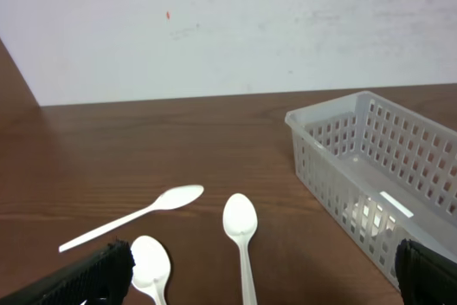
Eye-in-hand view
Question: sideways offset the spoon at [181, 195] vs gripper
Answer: Approximately 4.0in left.

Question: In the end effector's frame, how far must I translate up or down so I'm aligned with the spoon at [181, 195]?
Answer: Shift 5.2in down.

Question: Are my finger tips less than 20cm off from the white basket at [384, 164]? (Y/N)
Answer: N

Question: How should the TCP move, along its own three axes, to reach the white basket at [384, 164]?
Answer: It's 6.4in right, 3.9in down and 10.1in forward.

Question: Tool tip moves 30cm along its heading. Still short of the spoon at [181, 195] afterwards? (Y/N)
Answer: N

